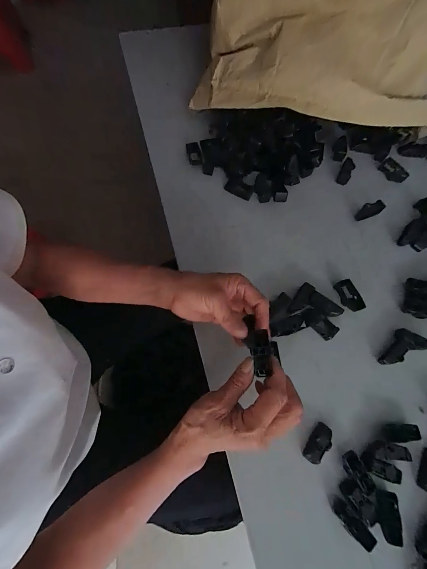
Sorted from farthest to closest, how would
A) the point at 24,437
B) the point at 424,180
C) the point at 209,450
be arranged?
1. the point at 424,180
2. the point at 209,450
3. the point at 24,437

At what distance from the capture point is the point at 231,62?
0.478 metres

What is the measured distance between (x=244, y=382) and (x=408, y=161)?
537mm

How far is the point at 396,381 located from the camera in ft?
1.197

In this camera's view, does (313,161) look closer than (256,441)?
No

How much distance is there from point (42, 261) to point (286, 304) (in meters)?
0.336

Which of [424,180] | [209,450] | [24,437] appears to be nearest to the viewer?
[24,437]

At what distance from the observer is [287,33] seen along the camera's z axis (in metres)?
0.430

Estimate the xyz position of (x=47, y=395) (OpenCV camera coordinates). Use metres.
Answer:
(-0.146, 0.098, 0.232)

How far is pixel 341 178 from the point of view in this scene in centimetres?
47.4

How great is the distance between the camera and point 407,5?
40.5cm

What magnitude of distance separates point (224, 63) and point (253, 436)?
59.7 centimetres

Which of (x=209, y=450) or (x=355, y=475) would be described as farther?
(x=355, y=475)

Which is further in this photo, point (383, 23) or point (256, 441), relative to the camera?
point (383, 23)

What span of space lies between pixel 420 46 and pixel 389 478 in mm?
638

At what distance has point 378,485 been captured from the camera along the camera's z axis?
0.311m

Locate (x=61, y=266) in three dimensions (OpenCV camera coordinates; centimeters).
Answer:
(-20.2, -2.4, 35.0)

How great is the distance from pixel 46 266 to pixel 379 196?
54.7 centimetres

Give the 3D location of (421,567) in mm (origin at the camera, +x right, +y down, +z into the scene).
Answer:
(229, 311, 289)

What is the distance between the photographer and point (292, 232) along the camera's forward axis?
1.438 ft

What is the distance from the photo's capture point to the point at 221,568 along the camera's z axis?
708 mm

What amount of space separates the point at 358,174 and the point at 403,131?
5.23 inches

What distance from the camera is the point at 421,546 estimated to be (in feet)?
0.963
